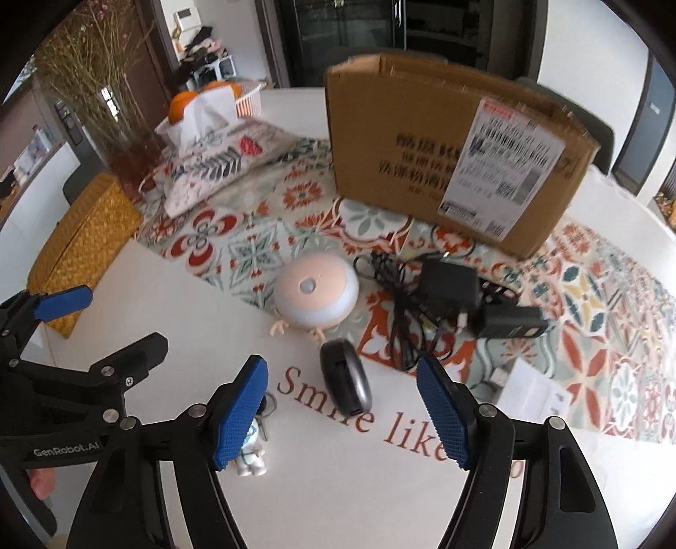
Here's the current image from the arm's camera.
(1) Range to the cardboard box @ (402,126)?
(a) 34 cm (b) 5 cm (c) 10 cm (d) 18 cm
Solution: d
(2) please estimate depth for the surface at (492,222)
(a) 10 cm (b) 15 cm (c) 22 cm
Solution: c
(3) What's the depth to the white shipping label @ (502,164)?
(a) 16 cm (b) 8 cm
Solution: a
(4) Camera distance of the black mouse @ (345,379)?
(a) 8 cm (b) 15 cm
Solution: b
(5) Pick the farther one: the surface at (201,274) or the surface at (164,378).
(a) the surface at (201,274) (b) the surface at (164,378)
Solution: a
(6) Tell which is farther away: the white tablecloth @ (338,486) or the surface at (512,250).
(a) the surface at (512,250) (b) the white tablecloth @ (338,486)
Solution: a
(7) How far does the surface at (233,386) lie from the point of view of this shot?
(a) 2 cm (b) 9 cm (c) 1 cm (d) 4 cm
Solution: b
